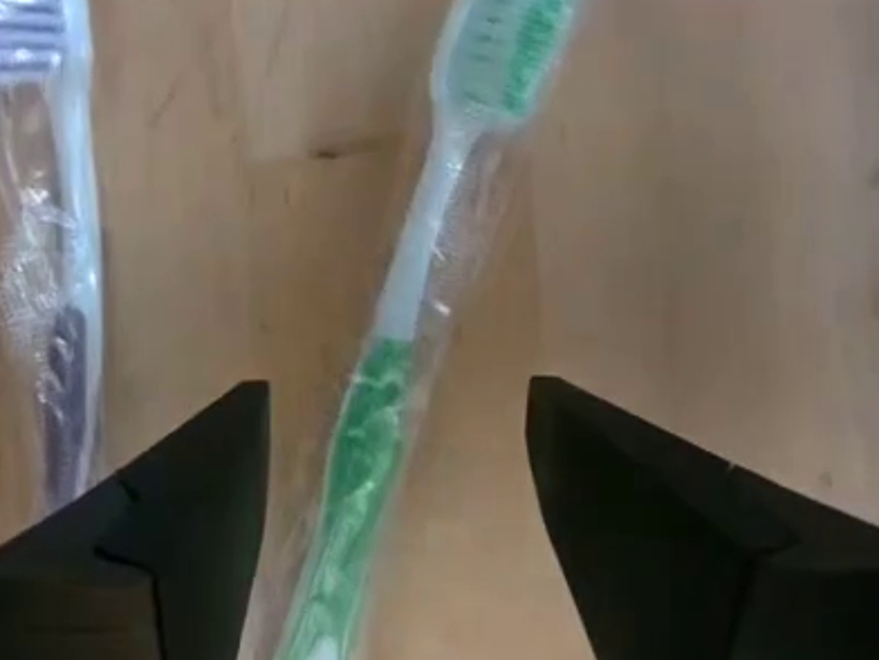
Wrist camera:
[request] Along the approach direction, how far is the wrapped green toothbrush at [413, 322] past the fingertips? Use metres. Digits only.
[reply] 0.014
